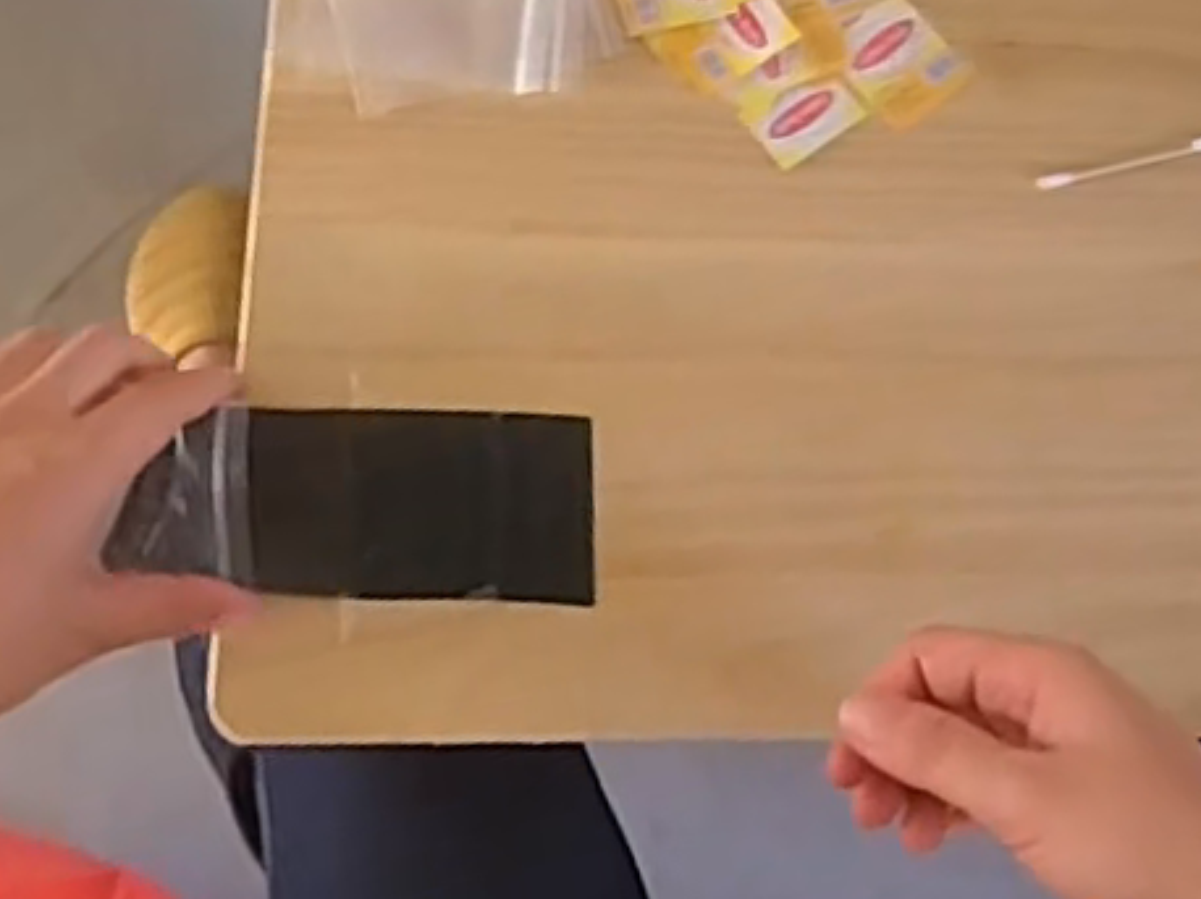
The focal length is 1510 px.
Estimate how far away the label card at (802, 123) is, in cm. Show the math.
Endpoints: (757, 145), (844, 82)
Real span ≈ 4.0 cm
Span in the image = √((844 − 757)² + (145 − 82)²) = 107 px
Distance from the camera = focal length × real span ÷ span in the image = 1510 × 4.0 ÷ 107 = 56.4 cm
